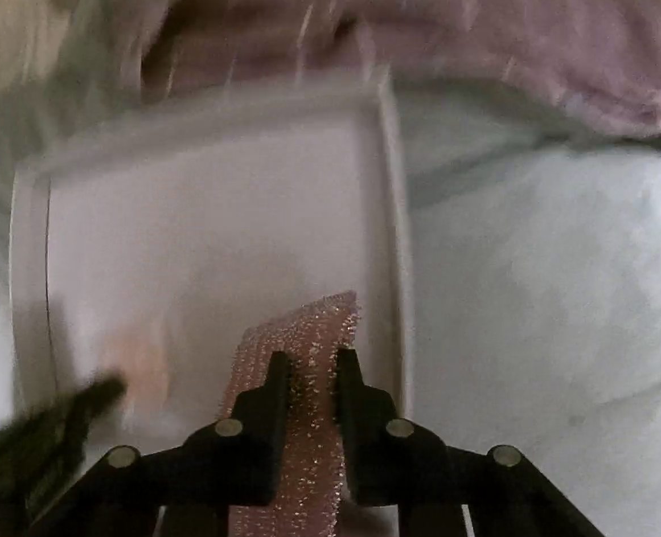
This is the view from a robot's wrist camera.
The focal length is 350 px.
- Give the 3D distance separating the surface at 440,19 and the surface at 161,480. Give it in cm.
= 22.5
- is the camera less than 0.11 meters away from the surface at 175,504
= yes
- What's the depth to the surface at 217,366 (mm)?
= 186
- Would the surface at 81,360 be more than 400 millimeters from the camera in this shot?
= no
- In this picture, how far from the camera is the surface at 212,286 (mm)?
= 191
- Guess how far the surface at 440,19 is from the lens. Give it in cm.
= 14.8
